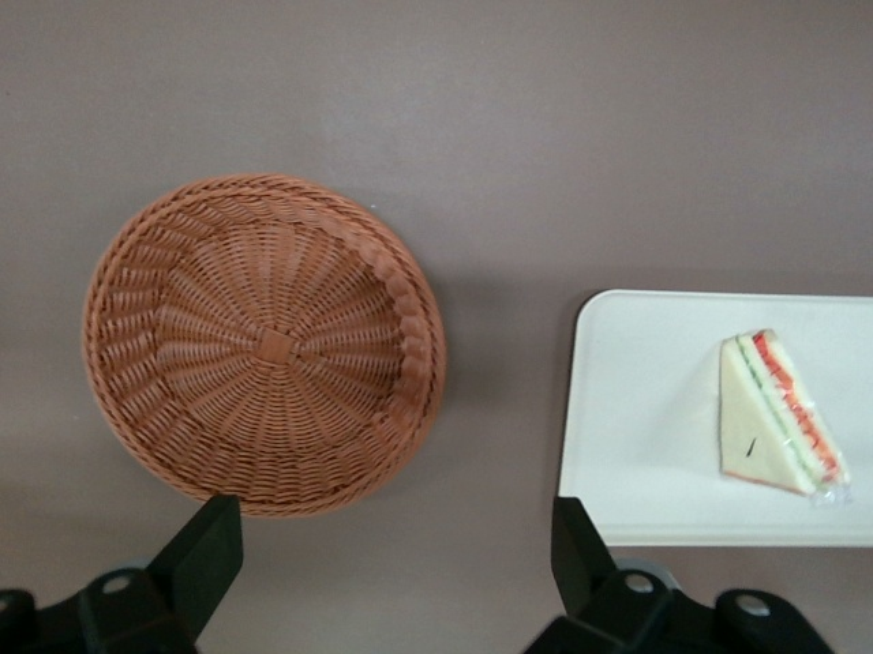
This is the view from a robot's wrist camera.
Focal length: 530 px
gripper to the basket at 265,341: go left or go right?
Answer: left
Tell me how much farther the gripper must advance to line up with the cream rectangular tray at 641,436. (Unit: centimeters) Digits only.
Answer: 34.3
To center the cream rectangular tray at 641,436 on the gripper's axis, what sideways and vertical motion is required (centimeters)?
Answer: 21.3 to the right, then 10.7 down
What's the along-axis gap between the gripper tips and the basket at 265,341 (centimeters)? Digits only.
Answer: 31.0
